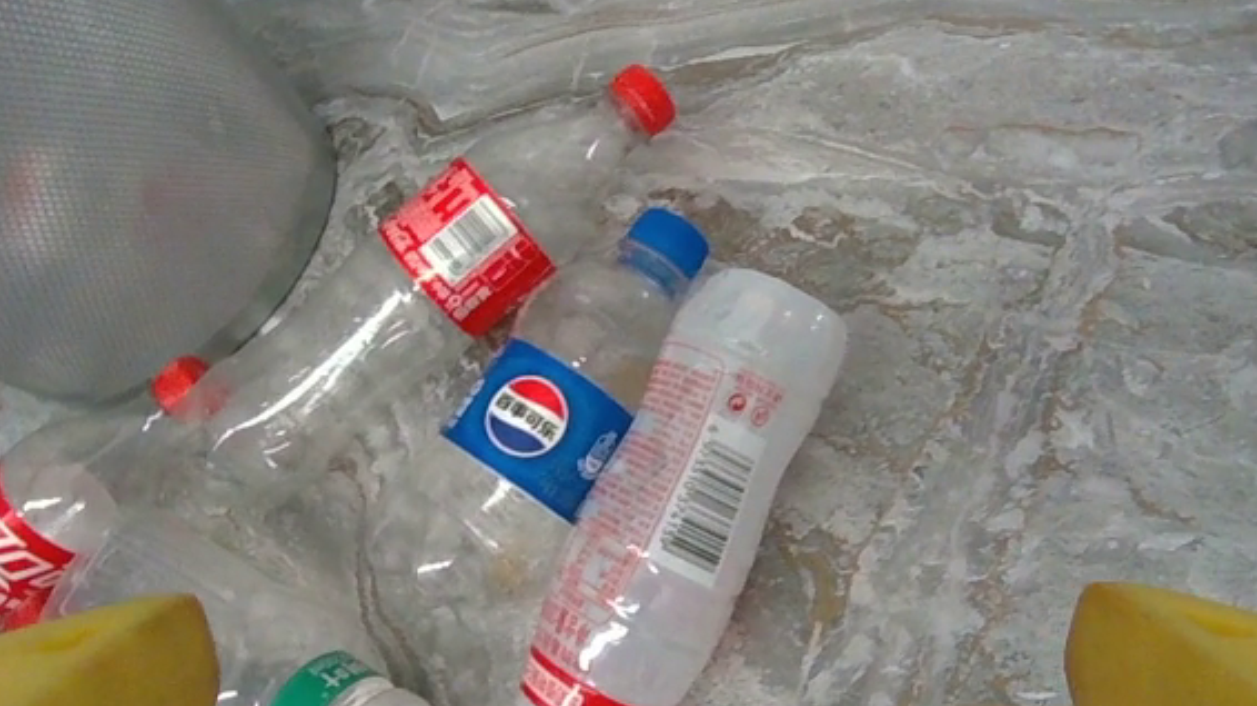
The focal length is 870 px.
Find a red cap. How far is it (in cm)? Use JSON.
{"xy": [638, 87], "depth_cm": 35.8}
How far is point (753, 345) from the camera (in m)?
0.26
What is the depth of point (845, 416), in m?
0.30
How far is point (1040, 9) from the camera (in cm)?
35.6
